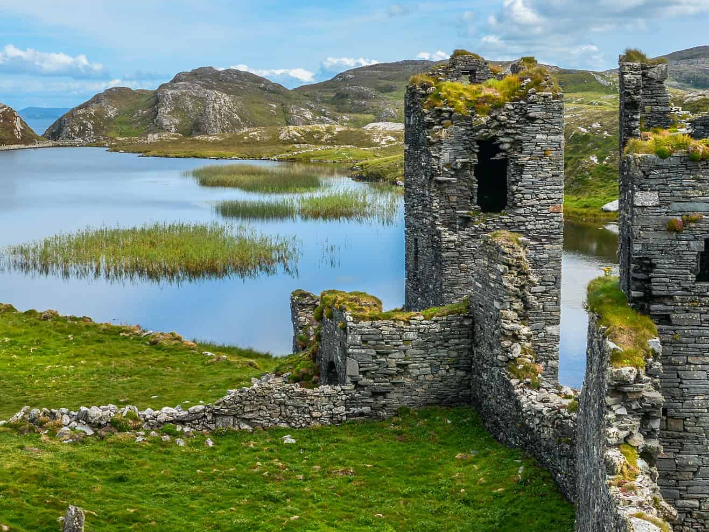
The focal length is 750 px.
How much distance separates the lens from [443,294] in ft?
77.2

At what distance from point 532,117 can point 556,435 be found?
10230 mm

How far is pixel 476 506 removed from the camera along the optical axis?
16.1 m

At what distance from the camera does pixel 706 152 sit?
1298 cm

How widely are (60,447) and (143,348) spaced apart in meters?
14.8

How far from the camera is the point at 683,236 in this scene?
13289mm

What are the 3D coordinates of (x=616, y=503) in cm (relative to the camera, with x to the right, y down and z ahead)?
(320, 293, 1007)

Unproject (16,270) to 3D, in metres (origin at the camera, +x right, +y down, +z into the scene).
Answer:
(-27.12, 0.39, 57.68)

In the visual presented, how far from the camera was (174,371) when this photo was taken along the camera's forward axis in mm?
31035

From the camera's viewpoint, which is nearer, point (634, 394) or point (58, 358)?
point (634, 394)

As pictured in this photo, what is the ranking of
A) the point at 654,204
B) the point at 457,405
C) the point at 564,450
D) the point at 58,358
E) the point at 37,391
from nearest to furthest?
the point at 654,204
the point at 564,450
the point at 457,405
the point at 37,391
the point at 58,358

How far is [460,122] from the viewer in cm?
2309

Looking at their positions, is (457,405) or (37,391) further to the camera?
(37,391)

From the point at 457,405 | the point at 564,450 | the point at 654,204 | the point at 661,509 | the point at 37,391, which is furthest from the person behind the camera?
the point at 37,391

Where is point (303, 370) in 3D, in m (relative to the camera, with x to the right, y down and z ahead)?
(-1.64, 3.23, 23.56)

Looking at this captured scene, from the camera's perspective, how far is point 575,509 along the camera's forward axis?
49.0 ft

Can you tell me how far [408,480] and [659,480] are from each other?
5995 millimetres

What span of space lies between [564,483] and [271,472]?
693cm

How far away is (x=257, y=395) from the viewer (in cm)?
2177

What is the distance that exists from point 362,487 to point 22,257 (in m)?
52.0

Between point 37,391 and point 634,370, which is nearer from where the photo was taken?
point 634,370

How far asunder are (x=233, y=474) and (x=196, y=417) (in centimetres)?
346

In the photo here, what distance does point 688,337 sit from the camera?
13.5m
